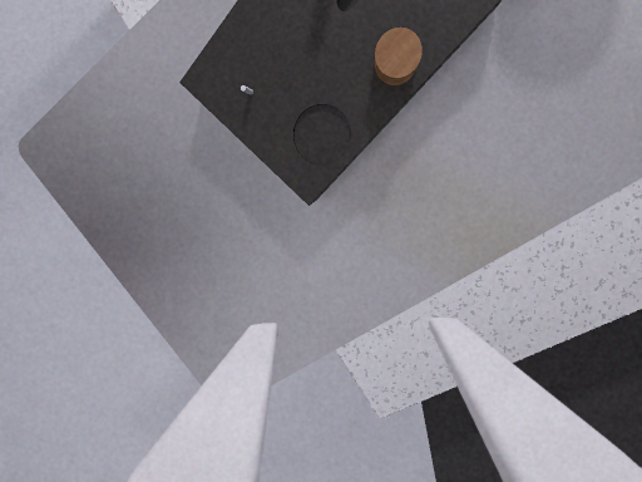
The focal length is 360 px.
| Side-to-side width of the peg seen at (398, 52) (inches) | 1.2 |
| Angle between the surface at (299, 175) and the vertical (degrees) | 90 |
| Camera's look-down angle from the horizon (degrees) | 74 |
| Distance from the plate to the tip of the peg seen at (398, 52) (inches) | 1.1 |
